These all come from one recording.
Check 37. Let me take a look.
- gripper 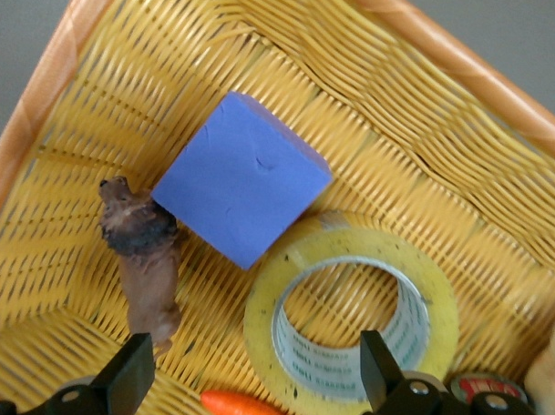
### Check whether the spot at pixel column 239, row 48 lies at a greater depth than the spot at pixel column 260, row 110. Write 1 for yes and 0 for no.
1

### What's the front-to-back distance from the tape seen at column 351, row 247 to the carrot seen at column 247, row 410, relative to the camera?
5.6 centimeters

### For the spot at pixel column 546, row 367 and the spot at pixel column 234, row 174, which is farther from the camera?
The spot at pixel column 546, row 367

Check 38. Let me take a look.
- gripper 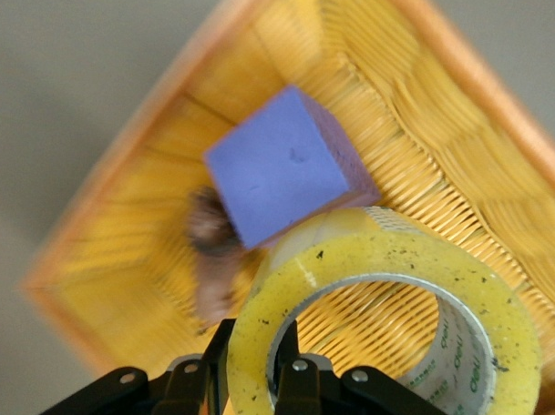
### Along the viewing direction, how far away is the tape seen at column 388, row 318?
23.9 centimeters

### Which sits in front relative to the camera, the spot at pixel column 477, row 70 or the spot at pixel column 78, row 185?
The spot at pixel column 477, row 70

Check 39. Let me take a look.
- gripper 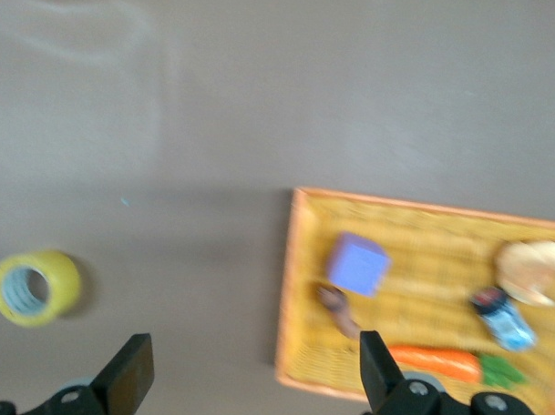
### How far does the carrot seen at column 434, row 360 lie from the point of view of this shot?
50.4 centimeters

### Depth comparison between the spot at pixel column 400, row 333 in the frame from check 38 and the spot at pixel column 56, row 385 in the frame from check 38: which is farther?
The spot at pixel column 56, row 385 in the frame from check 38

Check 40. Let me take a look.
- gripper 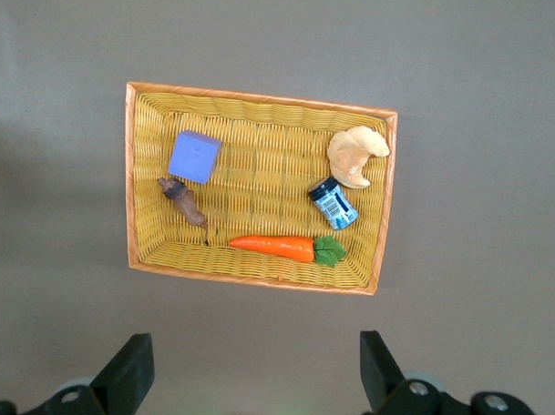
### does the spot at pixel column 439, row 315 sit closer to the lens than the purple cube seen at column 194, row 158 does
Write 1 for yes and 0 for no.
0

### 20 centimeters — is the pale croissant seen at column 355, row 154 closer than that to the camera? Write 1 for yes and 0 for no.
0

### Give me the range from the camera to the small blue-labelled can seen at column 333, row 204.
53.5 centimeters

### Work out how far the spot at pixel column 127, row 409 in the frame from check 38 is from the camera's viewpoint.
10.2 centimeters

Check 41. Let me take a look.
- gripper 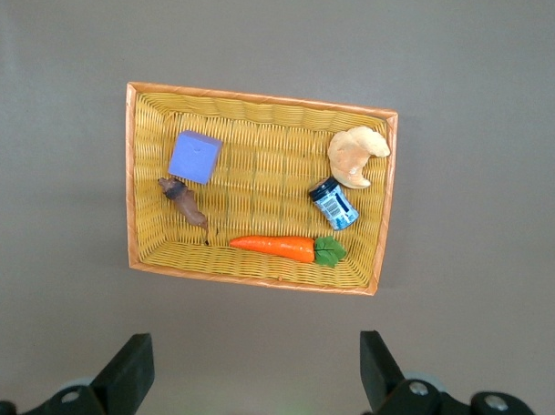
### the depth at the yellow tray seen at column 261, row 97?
49.6 centimeters

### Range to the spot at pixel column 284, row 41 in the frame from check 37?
18.2 centimeters

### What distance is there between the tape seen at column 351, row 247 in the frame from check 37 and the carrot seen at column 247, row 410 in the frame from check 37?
13.6 centimeters

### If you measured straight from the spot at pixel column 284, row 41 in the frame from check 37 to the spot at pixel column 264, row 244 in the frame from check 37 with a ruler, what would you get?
10.8 centimeters

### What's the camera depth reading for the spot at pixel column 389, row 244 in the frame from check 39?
51.5 centimeters

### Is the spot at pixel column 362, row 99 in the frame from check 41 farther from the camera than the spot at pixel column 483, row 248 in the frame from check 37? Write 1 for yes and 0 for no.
1

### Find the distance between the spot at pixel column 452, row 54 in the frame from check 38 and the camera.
14.1 centimeters

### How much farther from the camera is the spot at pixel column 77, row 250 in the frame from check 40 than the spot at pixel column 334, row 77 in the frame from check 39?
9.8 centimeters

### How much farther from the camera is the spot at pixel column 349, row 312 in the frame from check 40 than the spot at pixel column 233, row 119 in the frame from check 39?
8.2 centimeters

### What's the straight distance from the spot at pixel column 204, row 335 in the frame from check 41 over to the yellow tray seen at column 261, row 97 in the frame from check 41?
41.3 centimeters

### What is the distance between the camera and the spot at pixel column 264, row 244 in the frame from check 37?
14.7 centimeters

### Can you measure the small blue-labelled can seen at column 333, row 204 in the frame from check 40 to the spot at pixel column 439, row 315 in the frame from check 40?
28.2 centimeters

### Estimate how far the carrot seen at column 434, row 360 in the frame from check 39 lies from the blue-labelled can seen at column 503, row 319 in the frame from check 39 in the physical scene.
11.2 centimeters

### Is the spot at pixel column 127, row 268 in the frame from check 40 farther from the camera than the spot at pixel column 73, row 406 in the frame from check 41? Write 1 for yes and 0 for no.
1

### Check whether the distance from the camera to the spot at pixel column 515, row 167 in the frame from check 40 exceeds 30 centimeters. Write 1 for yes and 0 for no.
1

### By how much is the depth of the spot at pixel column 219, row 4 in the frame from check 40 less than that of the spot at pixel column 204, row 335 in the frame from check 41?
8.8 centimeters

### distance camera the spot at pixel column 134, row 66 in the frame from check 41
55.1 centimeters

